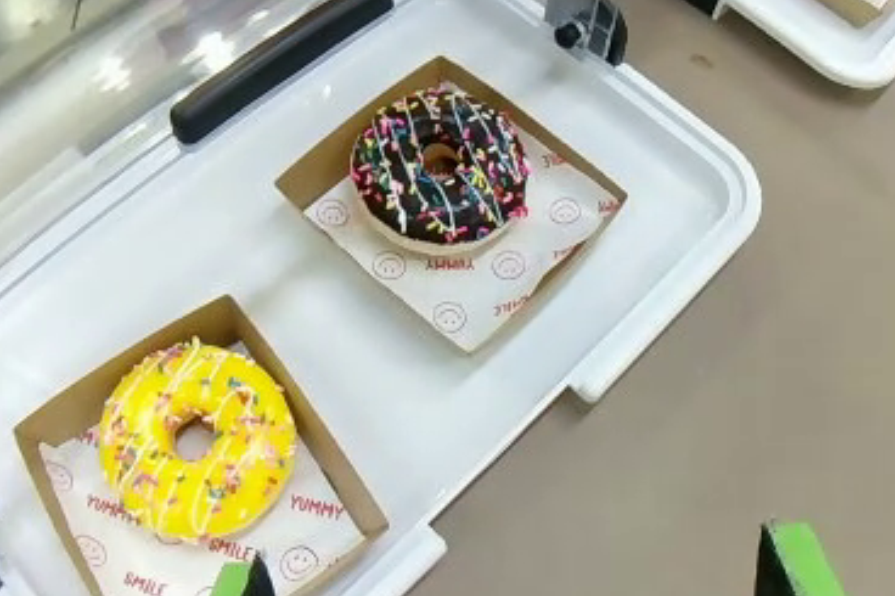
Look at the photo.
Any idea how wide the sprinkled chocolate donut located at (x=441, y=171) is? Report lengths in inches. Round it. 4 in
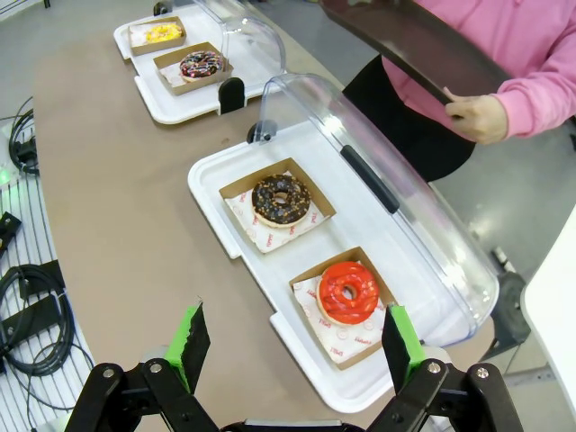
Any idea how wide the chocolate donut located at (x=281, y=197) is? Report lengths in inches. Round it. 4 in
